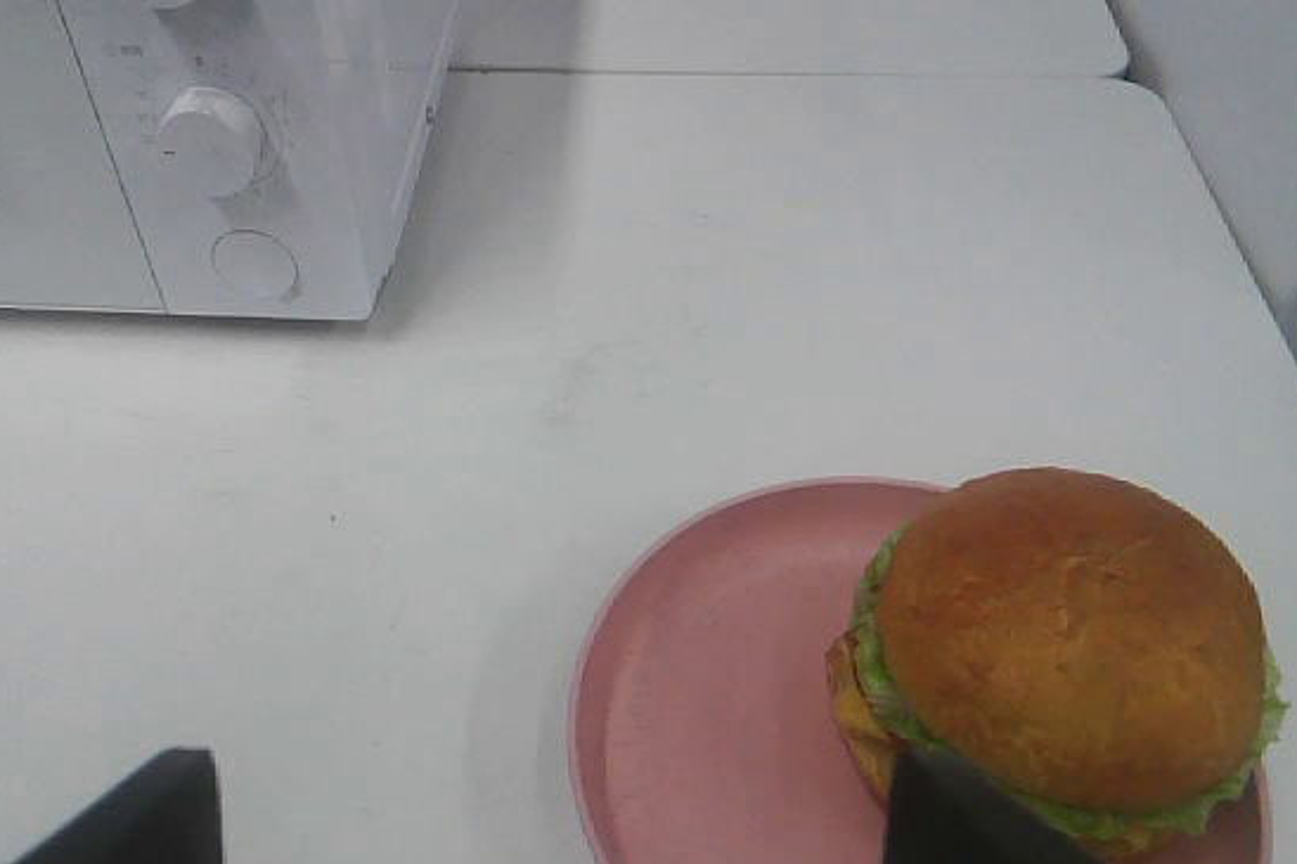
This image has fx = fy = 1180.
Operator: Looking at the picture, what's the actual width of the round button at (254, 261)?
a) 0.036 m
b) 0.062 m
c) 0.108 m
d) 0.186 m
Robot: a) 0.036 m
Operator: How far would I have to move to get from the round button at (254, 261) to the microwave at (91, 155) in a straight line?
a) 0.179 m
b) 0.073 m
c) 0.114 m
Robot: b) 0.073 m
Operator: How far back from the lens is the round button at (254, 261)?
a) 0.061 m
b) 0.124 m
c) 0.502 m
d) 0.249 m
Robot: c) 0.502 m
Operator: Could you check which is nearer to the camera, the microwave or the burger?
a) the microwave
b) the burger
Robot: b) the burger
